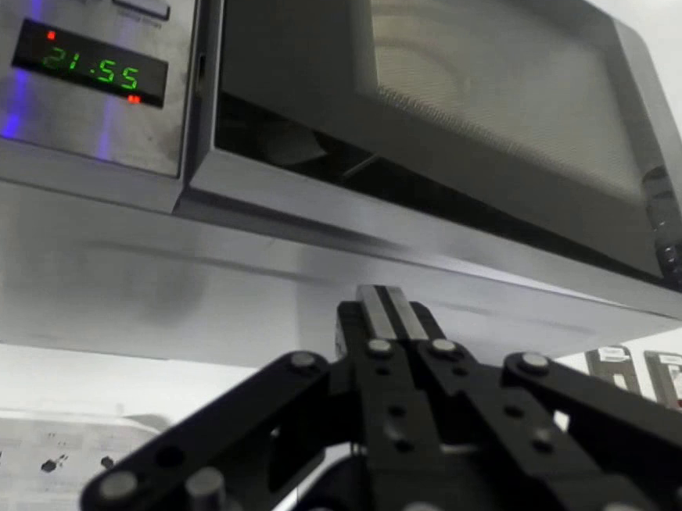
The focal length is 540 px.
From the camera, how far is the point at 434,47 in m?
0.288

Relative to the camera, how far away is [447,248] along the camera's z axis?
26.1cm

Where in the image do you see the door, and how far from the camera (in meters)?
(314, 69), 0.228 meters

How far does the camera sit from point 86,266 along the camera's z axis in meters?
0.258

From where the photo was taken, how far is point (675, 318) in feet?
1.209

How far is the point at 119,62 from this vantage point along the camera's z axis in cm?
20.3

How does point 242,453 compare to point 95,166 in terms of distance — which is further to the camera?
point 95,166

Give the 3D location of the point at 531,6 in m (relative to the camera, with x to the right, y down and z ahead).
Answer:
(0.123, -0.163, 0.369)

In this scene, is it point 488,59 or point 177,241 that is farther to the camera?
point 488,59

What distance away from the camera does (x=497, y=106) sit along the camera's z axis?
11.83 inches

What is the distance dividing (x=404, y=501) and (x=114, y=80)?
0.187m

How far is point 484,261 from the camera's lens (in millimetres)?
276

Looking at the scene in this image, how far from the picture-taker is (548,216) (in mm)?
289

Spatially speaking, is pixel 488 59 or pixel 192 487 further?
pixel 488 59

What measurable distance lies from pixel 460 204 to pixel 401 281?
2.37 inches

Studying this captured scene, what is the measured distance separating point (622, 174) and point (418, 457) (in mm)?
318

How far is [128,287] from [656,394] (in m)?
0.752

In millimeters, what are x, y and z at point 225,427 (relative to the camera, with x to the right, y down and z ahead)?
(-21, 32, 97)
